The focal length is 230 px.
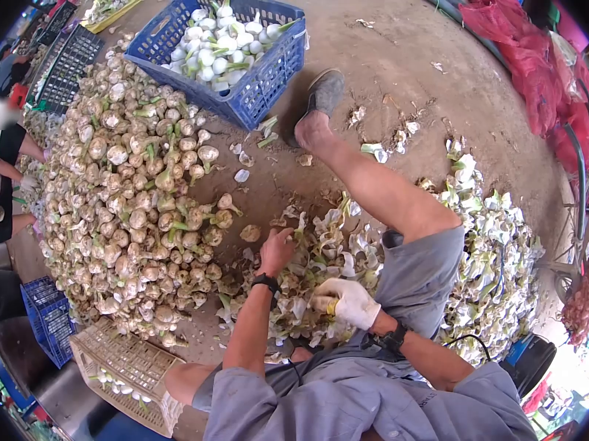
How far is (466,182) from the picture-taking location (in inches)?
23.46

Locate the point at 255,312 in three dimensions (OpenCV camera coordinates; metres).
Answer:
(-0.078, 0.185, 0.427)

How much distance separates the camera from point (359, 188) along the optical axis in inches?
17.77

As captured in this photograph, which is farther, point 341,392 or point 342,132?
point 342,132

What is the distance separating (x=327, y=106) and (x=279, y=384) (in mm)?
703

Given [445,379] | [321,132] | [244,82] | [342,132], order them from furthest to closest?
[342,132]
[321,132]
[244,82]
[445,379]

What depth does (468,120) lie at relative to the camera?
616mm

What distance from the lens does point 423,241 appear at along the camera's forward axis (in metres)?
0.35

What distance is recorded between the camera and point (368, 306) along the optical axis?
34.9 cm

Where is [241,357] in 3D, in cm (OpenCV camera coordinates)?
(-9.4, 24.0, 33.8)

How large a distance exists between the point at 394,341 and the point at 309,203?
1.439ft

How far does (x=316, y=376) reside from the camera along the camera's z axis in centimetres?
38.3

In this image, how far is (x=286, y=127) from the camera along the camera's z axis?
62.5cm

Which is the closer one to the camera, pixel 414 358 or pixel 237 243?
pixel 414 358

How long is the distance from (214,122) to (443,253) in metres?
0.69

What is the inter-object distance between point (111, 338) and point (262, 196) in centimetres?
90.7

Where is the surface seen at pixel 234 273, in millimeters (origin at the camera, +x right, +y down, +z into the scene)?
(-187, 163, 675)

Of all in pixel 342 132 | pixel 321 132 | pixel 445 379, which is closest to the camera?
pixel 445 379

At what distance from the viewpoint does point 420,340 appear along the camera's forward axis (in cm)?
31.0

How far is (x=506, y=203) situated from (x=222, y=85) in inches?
42.01

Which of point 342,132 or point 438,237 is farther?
point 342,132

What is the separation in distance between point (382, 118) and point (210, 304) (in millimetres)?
839

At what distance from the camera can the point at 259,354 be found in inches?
14.62
